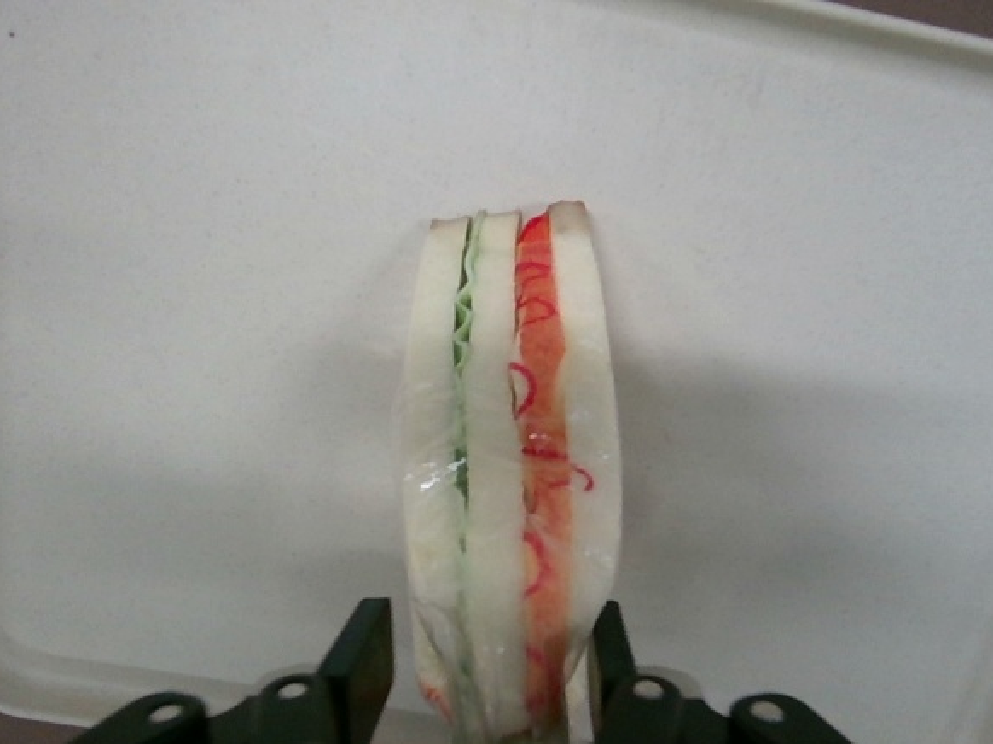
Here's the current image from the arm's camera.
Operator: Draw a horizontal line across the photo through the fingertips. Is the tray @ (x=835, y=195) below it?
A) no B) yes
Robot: A
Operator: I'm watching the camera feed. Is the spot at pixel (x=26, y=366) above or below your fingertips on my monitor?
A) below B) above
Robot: B
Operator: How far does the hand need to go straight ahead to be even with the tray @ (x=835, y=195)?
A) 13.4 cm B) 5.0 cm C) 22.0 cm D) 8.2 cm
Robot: B
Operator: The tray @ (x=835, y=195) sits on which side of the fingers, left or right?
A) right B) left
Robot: A
